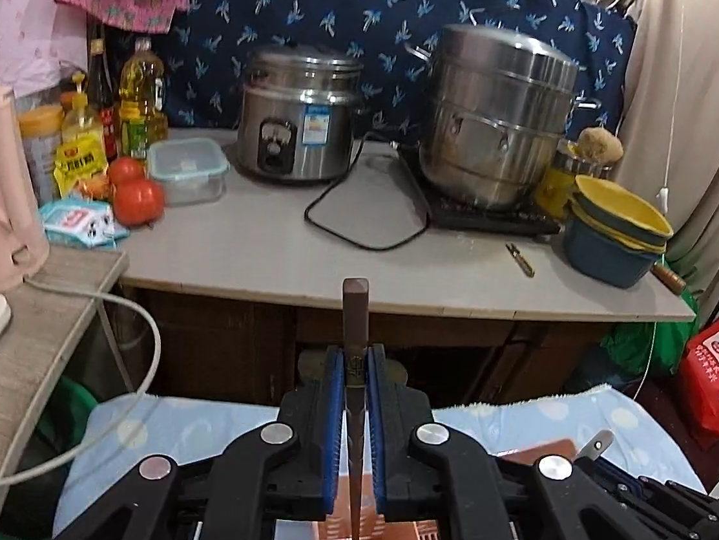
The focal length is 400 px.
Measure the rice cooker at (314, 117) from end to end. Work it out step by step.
Actual size ≈ 22.3 cm
Endpoints: (240, 108), (355, 122)
Size in pixels = √((355 - 240)² + (122 - 108)²) = 116 px
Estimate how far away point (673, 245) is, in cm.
102.3
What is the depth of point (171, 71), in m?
0.901
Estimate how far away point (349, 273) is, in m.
0.571
